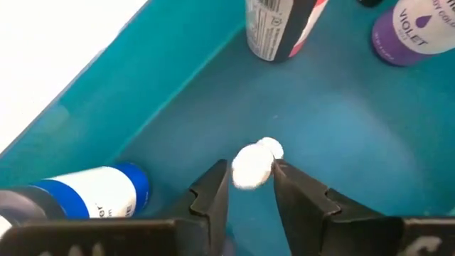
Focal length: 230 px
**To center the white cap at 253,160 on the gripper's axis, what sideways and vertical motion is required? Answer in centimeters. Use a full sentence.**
The sideways and vertical offset from the gripper's axis to the white cap at 253,160 is 0.0 centimetres right and 0.3 centimetres up.

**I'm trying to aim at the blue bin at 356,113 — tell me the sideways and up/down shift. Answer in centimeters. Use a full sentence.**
The planar move that aligns the end effector with the blue bin is 6.5 centimetres right and 1.6 centimetres up.

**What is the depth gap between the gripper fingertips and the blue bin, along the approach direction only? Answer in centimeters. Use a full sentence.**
In the pointing direction, the distance still to close between the jaws and the blue bin is 3.7 centimetres.

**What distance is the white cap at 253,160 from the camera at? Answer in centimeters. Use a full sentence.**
The image puts the white cap at 253,160 at a depth of 11.0 centimetres.

